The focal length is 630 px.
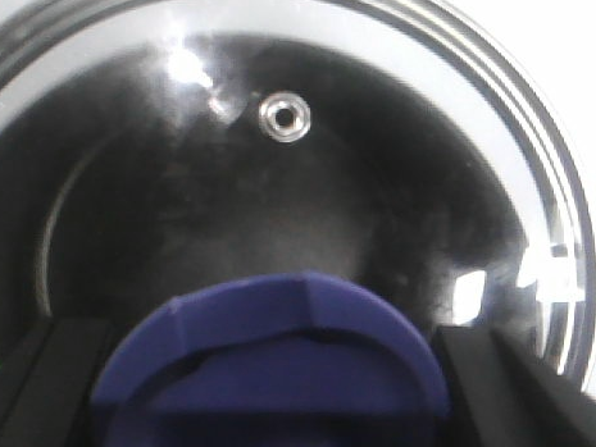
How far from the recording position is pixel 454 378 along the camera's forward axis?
0.325 ft

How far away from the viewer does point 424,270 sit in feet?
0.75

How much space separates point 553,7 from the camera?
26.5 centimetres

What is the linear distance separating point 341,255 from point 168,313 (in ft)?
0.52

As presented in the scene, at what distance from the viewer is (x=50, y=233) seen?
219 millimetres

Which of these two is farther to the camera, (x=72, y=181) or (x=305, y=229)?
(x=305, y=229)

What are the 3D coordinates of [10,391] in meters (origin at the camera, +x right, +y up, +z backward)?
(-0.040, -0.023, -0.086)

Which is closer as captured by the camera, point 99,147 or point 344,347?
point 344,347

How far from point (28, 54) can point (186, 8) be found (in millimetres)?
51

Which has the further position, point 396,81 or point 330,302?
point 396,81

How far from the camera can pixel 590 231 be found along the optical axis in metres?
0.20

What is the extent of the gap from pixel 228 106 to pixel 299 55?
0.03 meters

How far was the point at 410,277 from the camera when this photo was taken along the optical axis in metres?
0.23

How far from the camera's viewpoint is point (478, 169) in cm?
21.7

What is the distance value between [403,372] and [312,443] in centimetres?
1.8

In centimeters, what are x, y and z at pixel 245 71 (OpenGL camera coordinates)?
(-1.8, 5.2, -21.4)

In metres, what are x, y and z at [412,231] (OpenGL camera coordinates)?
(0.042, -0.003, -0.232)

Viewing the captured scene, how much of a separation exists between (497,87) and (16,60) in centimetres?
14.6

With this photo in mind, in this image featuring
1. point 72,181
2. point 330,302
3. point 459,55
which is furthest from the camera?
point 72,181

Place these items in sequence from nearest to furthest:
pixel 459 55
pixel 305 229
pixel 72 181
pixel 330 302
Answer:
pixel 330 302, pixel 459 55, pixel 72 181, pixel 305 229

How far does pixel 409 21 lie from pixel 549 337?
0.11m

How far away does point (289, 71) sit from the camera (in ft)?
0.71

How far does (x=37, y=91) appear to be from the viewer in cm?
19.7
